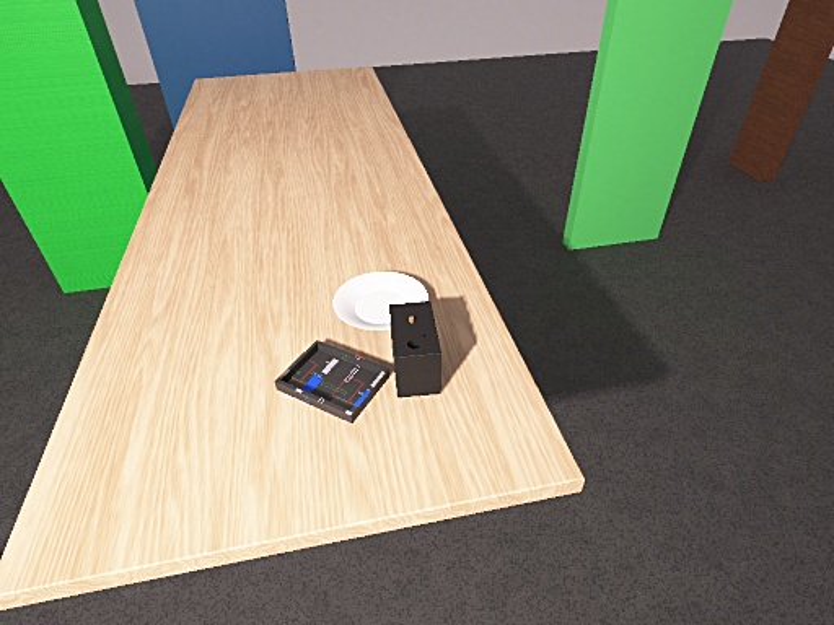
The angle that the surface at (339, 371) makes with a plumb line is 90 deg.
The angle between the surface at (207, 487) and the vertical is 90 deg.
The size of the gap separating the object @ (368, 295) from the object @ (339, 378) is 1.9 inches.
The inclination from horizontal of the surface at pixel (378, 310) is 0 deg.
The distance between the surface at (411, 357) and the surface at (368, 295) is 9.5 inches.
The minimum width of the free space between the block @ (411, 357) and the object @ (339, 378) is 0.3 inches.
